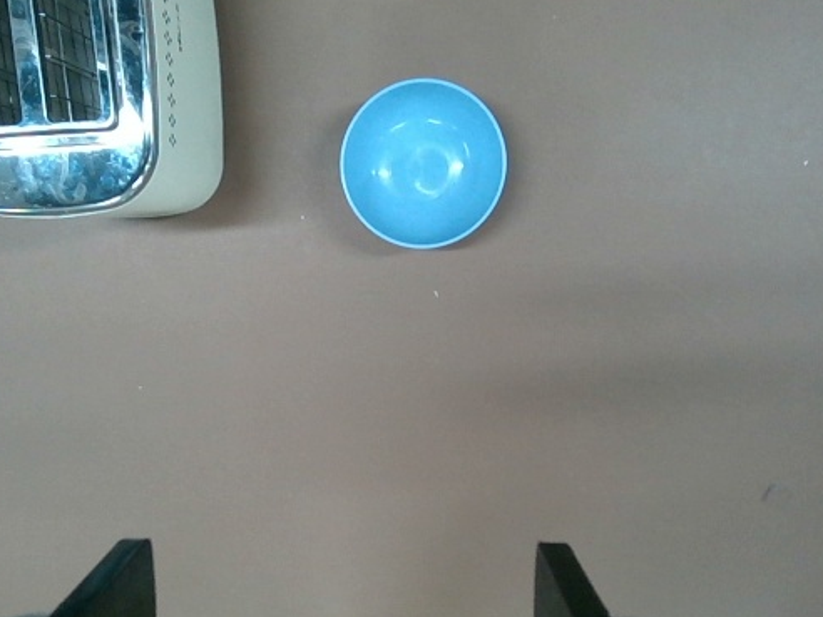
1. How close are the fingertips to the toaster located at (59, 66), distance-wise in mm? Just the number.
411
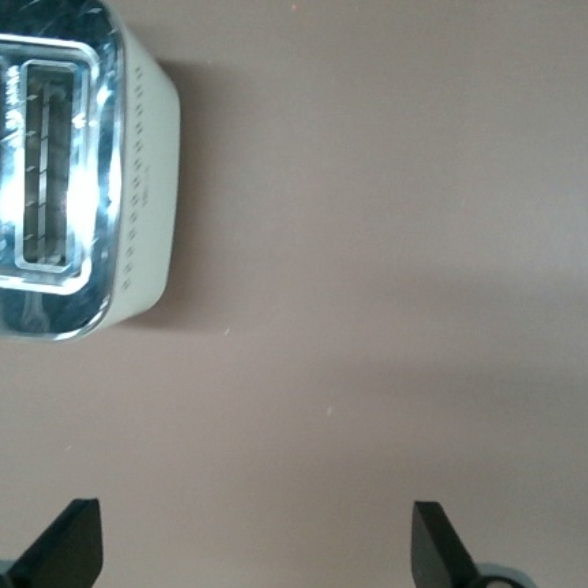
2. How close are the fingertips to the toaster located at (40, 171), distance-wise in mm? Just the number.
349
